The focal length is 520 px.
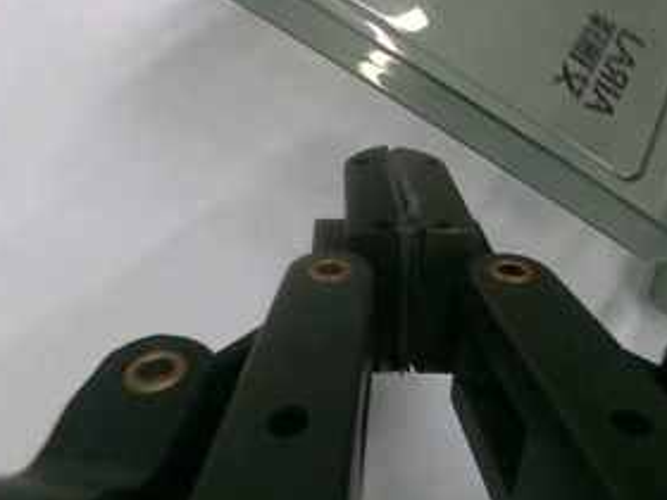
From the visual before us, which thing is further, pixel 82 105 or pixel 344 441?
pixel 82 105

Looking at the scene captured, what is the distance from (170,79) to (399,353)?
9.2 centimetres

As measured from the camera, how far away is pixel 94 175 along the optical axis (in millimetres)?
124

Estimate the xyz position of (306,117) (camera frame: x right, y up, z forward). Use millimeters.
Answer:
(-7, 34, 134)

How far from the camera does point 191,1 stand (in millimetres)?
143

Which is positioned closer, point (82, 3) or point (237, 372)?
point (237, 372)

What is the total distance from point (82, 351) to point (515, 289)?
0.291 feet

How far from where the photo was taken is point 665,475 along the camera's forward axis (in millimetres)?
46

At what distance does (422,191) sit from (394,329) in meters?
0.028

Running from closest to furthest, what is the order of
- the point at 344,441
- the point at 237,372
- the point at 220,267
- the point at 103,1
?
1. the point at 344,441
2. the point at 237,372
3. the point at 220,267
4. the point at 103,1

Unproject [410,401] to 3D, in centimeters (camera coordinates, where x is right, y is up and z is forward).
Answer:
(1.7, -3.3, 11.3)

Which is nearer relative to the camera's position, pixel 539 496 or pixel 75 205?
pixel 539 496

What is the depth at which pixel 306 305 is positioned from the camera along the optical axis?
73mm

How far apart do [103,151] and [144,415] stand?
8.7 cm

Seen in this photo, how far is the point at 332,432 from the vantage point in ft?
0.172

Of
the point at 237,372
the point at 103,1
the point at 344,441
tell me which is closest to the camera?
the point at 344,441

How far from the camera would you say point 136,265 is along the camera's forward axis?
0.388ft

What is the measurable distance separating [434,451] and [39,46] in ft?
0.452

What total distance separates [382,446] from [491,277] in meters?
0.051

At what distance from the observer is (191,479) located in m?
0.058

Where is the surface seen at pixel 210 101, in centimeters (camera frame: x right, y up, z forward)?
(-3.1, 3.8, 13.3)

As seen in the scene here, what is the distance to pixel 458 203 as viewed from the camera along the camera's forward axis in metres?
0.096

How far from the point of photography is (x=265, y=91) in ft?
0.445
